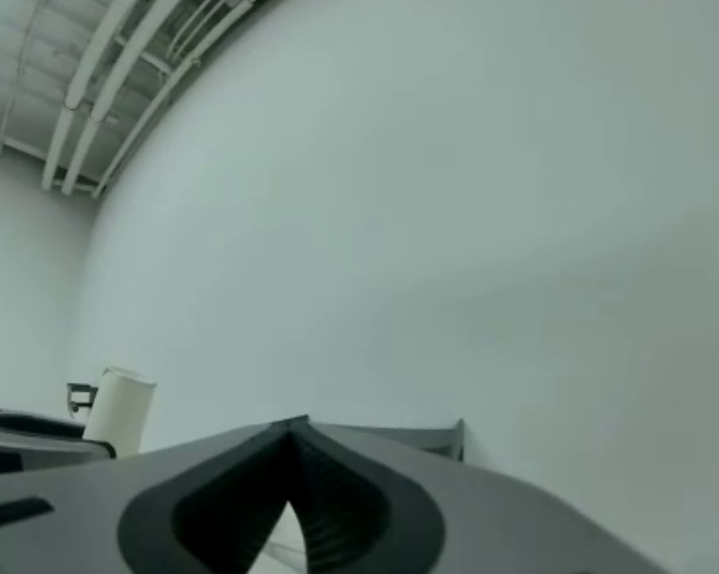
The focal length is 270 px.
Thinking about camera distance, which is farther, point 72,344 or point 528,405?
point 72,344

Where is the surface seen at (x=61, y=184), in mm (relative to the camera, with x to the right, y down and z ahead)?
(-2335, -888, 1260)

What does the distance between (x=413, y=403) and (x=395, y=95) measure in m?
0.452

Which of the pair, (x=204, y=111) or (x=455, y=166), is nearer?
(x=455, y=166)

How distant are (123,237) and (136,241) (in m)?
0.245

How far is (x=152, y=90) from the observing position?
1.172m

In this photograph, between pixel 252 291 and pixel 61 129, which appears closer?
pixel 252 291

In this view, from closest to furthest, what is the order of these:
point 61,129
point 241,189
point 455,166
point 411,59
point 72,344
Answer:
point 455,166
point 411,59
point 241,189
point 61,129
point 72,344

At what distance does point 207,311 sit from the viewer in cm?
47.6

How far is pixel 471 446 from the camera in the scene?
24.4cm

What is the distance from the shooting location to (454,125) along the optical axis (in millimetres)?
343

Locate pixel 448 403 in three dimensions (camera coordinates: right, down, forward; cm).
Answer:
(9.4, 11.7, 26.7)

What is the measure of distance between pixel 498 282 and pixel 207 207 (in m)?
0.626

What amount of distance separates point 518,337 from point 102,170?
2828 millimetres

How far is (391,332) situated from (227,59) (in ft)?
4.246

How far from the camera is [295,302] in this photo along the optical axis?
1.260 ft

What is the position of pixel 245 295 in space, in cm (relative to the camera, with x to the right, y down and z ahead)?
(-19.6, 1.4, 43.6)

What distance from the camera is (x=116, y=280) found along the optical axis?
32.73 inches

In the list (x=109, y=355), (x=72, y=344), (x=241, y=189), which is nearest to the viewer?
(x=241, y=189)

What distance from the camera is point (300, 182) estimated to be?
44.5 cm

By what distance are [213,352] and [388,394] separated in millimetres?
334

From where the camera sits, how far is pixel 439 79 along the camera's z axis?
1.216ft

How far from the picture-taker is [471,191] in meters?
0.313
